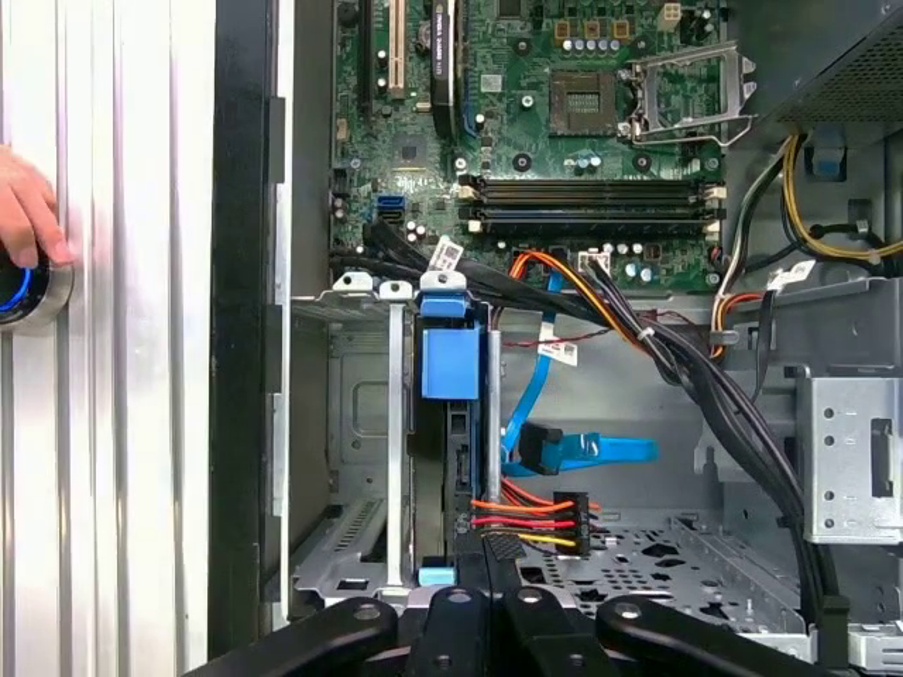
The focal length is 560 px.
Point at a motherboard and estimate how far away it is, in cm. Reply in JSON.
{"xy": [484, 112], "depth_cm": 35.6}
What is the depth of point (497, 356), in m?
0.222
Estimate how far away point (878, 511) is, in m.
0.202
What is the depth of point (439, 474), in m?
0.216
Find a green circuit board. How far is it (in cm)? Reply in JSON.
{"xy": [390, 151], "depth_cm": 35.7}
